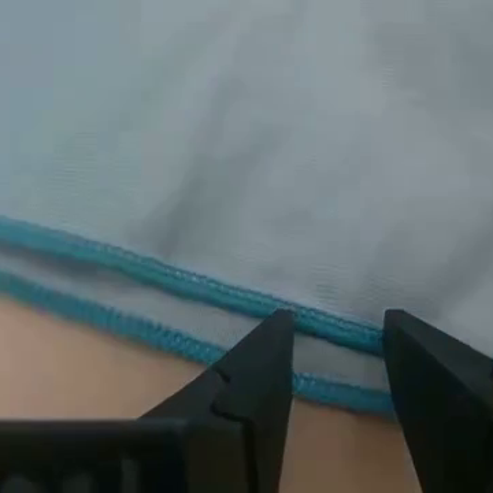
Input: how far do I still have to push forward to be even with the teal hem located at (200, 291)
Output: 0.6 cm
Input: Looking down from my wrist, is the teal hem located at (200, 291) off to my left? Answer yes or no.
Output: Yes
